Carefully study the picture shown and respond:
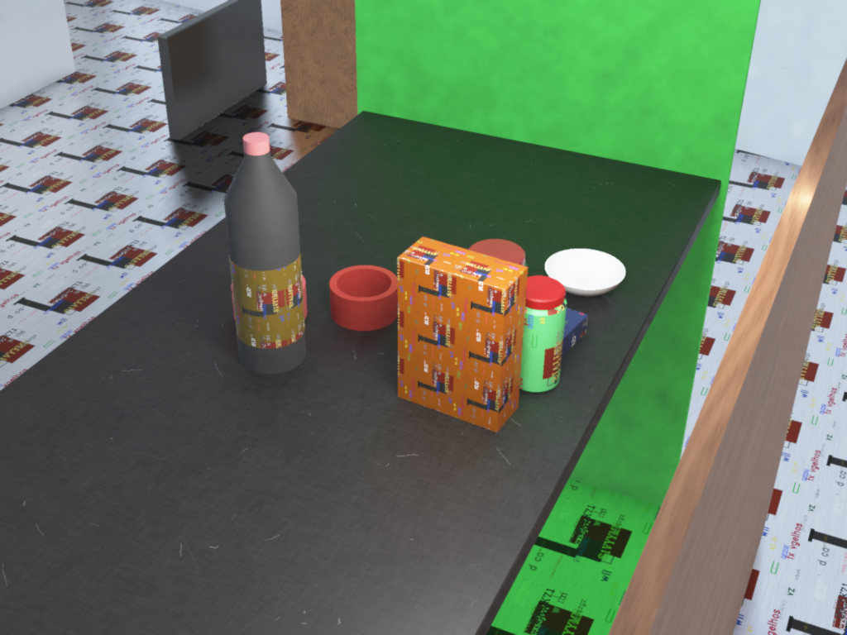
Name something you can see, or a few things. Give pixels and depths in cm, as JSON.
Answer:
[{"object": "box", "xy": [460, 331], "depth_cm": 130.9}, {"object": "bottle", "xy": [265, 262], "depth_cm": 136.2}]

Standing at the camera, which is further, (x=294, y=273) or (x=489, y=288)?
(x=294, y=273)

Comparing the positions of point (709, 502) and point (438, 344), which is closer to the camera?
point (709, 502)

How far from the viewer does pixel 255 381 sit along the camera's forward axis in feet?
4.721

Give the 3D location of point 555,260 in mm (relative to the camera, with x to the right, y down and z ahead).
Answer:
(195, -85, 1659)

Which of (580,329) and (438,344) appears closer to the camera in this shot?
(438,344)

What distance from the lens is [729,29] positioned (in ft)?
5.914

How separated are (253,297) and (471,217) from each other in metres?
0.532

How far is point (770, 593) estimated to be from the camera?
7.072 feet

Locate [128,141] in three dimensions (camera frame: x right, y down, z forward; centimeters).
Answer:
(-101.0, -60.2, 385.0)

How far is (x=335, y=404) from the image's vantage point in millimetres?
1400

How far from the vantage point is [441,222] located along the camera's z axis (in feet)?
5.910

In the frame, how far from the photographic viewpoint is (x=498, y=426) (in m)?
1.353

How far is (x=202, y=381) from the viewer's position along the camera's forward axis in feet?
4.717

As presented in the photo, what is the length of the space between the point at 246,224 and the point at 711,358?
1754mm

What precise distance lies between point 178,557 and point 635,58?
1.167 meters

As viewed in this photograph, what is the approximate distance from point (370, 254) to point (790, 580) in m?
1.105

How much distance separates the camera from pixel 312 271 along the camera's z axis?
5.474 feet
